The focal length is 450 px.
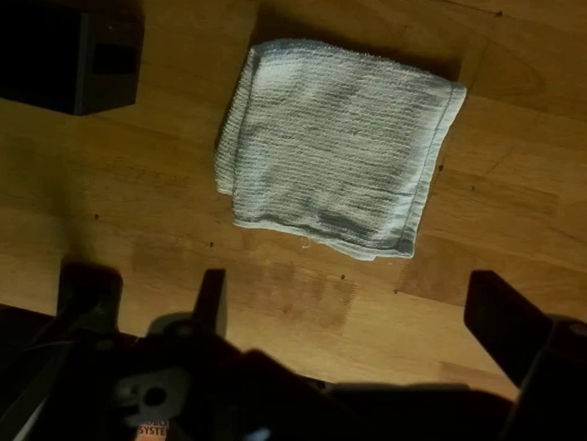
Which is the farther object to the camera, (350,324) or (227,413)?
(350,324)

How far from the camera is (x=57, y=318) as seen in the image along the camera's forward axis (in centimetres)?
48.2

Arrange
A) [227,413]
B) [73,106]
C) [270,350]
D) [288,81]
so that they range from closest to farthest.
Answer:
[227,413] → [73,106] → [288,81] → [270,350]

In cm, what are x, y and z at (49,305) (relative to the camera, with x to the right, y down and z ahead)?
(-31.4, 11.0, 55.8)

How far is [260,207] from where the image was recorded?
1.616ft

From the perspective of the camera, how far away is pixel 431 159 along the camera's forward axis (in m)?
0.49

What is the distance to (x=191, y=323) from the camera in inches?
4.55

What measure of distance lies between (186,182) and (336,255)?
0.19m

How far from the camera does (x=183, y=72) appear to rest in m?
0.47

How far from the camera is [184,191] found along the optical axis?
506mm

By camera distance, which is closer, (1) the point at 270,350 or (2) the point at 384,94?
(2) the point at 384,94

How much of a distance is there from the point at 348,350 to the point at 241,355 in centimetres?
50.4

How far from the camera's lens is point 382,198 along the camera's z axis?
1.610 ft

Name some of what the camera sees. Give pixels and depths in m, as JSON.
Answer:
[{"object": "box", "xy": [10, 60], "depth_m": 0.379}, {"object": "cloth", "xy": [339, 149], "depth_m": 0.476}]

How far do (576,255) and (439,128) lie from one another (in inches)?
8.98

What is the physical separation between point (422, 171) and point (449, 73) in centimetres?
10.2

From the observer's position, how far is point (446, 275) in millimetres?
542

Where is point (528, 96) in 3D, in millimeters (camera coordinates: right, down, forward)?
(239, -126, 475)
